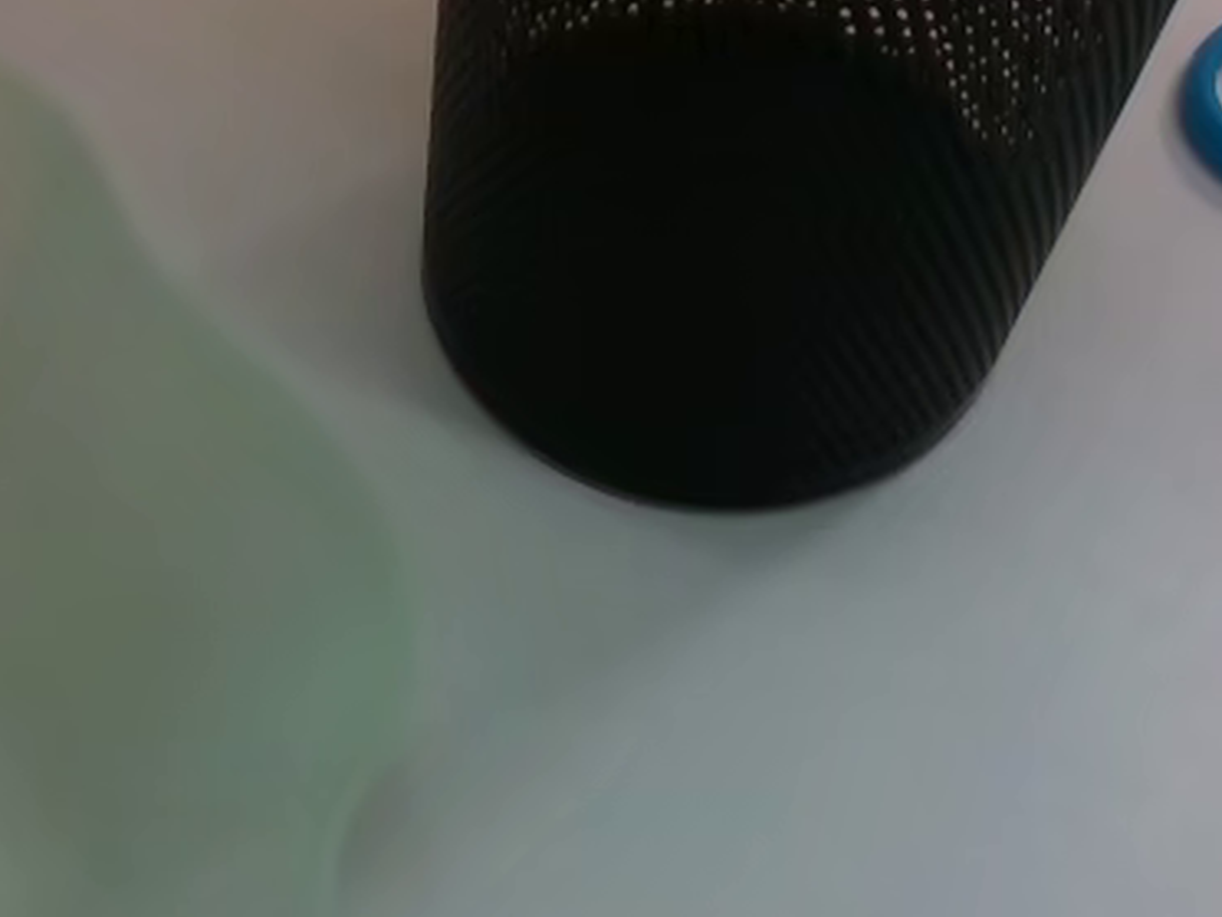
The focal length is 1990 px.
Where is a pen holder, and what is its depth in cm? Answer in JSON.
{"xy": [760, 149], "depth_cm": 20.7}
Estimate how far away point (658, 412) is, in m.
0.25
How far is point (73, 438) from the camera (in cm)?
22.3
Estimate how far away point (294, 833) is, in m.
0.19
